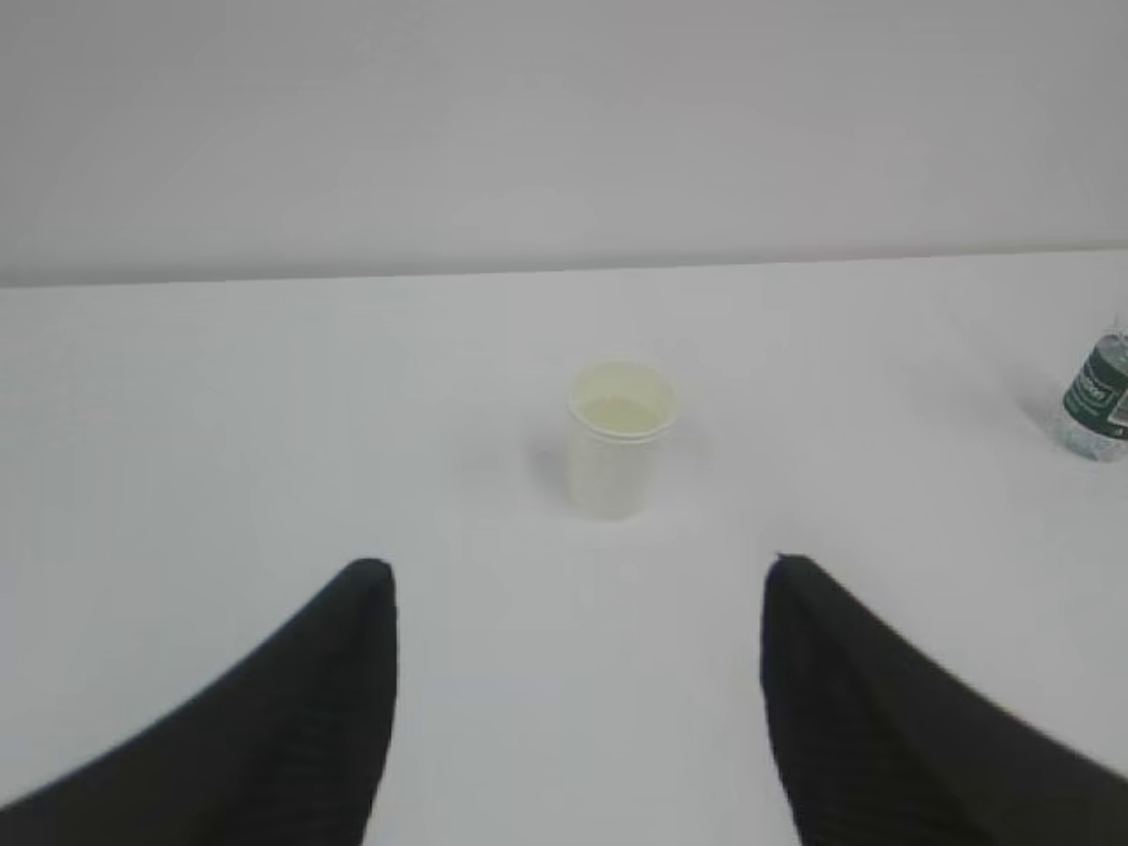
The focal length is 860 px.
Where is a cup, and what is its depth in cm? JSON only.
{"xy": [621, 404], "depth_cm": 55.0}
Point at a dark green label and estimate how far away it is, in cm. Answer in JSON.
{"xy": [1095, 400], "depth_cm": 62.4}
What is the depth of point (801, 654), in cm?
10.0
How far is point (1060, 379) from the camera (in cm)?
71.9
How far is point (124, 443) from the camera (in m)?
0.564
